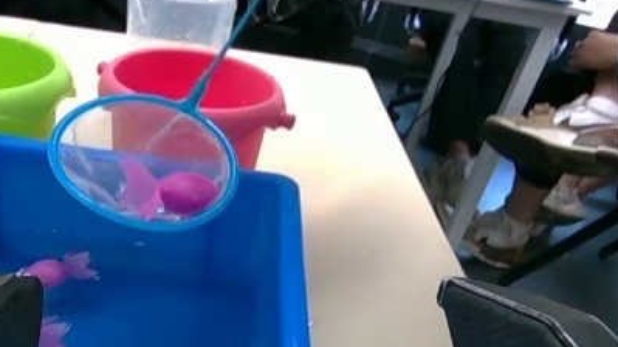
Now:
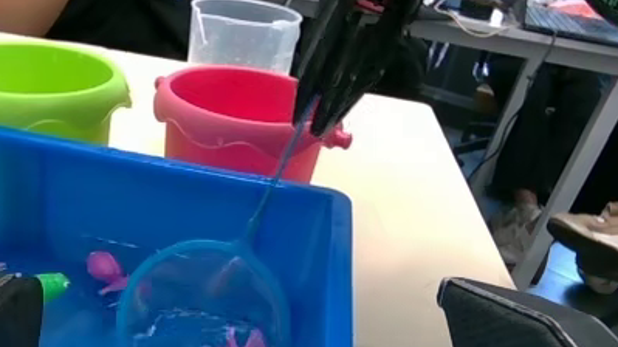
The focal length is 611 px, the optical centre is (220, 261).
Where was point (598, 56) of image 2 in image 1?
[522, 10]
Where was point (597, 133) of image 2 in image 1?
[523, 85]
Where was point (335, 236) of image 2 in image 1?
[284, 224]
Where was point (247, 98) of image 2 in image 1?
[189, 79]
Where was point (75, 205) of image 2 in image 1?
[28, 202]
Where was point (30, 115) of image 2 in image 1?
out of view
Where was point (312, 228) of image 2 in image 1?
[261, 214]
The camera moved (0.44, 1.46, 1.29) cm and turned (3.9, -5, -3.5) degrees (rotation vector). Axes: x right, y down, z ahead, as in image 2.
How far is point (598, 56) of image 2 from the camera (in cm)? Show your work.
Match in image 1: (522, 10)
Lens distortion: too large to triangulate
Estimated depth ≈ 107.4 cm
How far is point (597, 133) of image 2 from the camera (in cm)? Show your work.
Match in image 1: (523, 85)
Lens distortion: too large to triangulate
Estimated depth ≈ 115.5 cm
